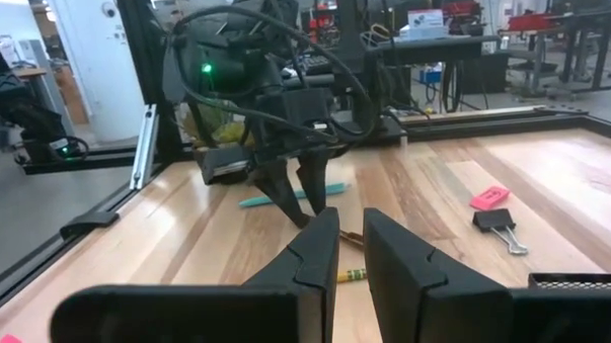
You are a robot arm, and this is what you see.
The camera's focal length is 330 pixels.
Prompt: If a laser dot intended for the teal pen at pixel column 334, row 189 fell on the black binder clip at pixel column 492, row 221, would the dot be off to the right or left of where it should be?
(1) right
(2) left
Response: (1) right

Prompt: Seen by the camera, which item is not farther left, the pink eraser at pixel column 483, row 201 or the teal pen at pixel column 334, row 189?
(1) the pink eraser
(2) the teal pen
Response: (1) the pink eraser

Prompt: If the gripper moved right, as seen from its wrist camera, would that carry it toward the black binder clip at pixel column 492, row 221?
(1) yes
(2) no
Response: (1) yes

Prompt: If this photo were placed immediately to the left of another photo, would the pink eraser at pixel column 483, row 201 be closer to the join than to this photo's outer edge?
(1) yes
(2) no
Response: (1) yes

